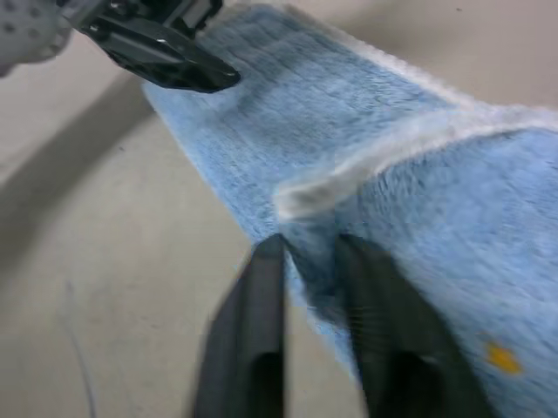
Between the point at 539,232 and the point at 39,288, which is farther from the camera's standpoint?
the point at 39,288

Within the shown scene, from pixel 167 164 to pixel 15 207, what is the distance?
115mm

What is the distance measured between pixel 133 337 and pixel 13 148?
0.671ft

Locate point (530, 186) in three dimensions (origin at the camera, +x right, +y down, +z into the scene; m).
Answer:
(0.072, -0.006, 0.096)

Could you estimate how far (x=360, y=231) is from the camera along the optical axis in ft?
0.345

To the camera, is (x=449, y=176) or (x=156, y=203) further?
(x=156, y=203)

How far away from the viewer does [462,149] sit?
0.346 ft

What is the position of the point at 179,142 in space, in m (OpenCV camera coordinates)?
(-0.055, -0.038, 0.197)

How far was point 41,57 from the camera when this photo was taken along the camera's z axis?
0.192 metres

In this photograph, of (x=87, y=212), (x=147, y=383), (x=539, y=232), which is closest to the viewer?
(x=539, y=232)

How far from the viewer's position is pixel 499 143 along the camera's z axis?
0.342 ft

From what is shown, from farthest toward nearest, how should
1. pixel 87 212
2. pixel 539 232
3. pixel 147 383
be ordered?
pixel 87 212 → pixel 147 383 → pixel 539 232

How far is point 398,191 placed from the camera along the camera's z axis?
107 millimetres

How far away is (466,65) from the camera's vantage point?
158 mm

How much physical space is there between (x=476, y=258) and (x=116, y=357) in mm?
145

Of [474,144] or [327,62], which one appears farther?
[327,62]

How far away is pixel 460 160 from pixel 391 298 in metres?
0.058

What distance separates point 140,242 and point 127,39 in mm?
97

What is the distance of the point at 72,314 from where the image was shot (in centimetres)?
16.6

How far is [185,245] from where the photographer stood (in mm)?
165

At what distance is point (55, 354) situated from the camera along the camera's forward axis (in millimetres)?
158

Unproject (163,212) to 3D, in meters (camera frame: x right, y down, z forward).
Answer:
(-0.058, 0.002, 0.180)

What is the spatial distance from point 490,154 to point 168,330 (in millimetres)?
138
